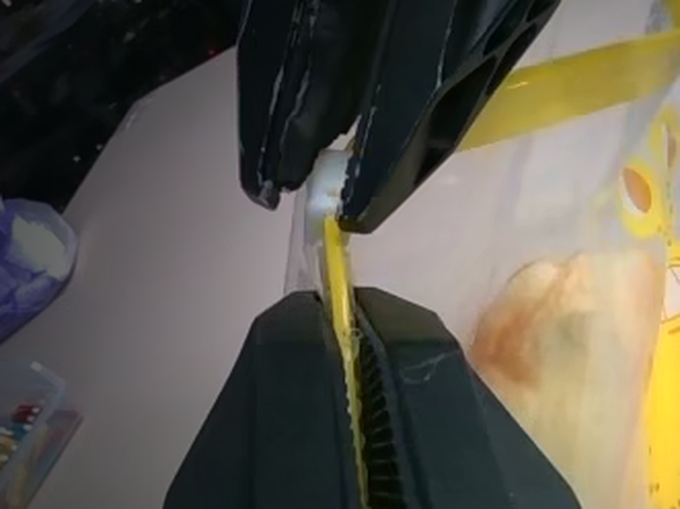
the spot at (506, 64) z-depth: 0.11 m.
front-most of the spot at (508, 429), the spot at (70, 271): The spot at (508, 429).
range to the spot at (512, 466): 0.07 m.
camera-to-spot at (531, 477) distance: 0.07 m.
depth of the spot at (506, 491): 0.07 m.
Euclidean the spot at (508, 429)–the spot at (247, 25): 0.06 m.
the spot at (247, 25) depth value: 0.10 m.
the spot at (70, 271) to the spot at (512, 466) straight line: 0.58 m.
